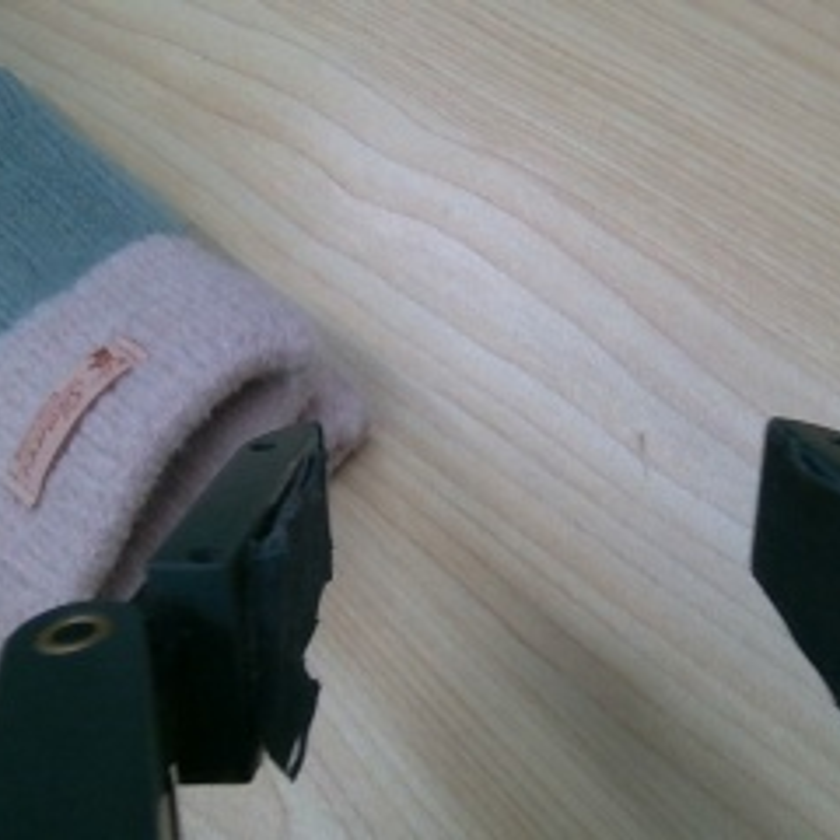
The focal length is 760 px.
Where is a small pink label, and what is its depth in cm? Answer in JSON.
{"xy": [110, 358], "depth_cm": 13.3}
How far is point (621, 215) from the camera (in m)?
0.185
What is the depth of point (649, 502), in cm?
15.7
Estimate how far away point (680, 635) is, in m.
0.146
